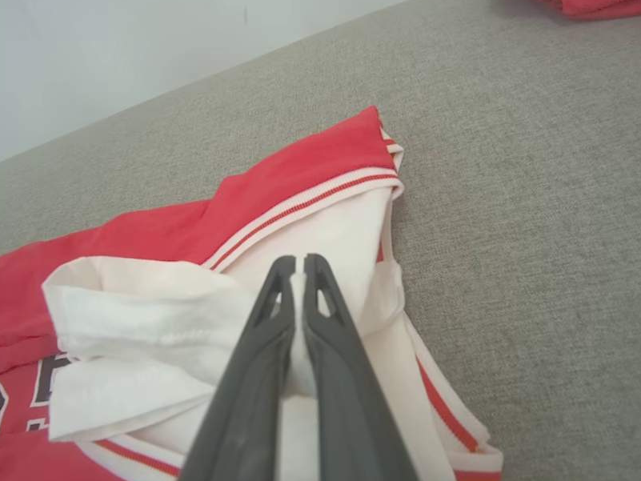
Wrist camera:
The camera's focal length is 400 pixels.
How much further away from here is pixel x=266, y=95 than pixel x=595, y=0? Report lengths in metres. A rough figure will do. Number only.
0.08
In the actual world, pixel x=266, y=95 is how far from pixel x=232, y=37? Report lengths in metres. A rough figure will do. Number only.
0.31
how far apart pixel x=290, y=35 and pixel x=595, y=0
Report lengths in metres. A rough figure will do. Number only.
0.41
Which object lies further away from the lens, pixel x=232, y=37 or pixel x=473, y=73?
pixel x=232, y=37
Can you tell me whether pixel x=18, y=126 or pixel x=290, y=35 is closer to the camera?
pixel x=290, y=35
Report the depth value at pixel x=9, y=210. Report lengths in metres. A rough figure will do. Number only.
0.32
